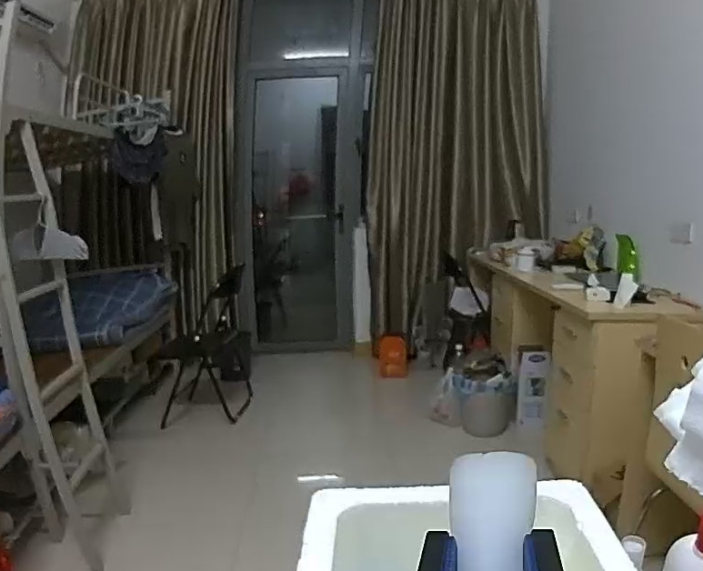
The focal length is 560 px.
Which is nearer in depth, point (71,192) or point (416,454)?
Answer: Point (416,454)
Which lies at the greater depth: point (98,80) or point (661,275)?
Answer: Point (98,80)
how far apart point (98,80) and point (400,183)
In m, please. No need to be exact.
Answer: 2.3 m
